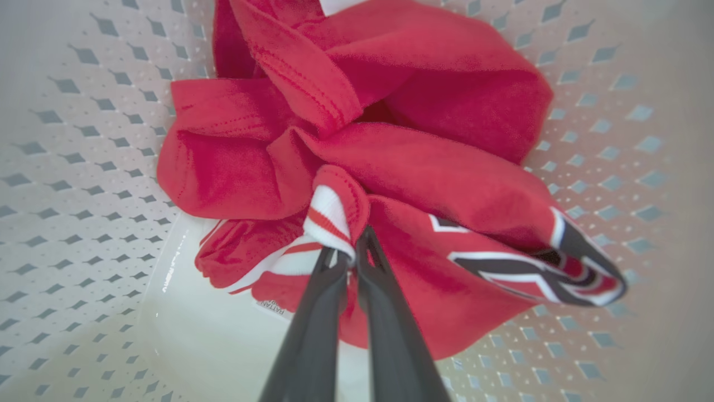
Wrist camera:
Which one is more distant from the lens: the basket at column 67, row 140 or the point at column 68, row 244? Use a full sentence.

As for the basket at column 67, row 140 and the point at column 68, row 244, the farther away is the point at column 68, row 244.

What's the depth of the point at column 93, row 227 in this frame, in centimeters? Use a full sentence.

The depth of the point at column 93, row 227 is 14.1 centimeters.

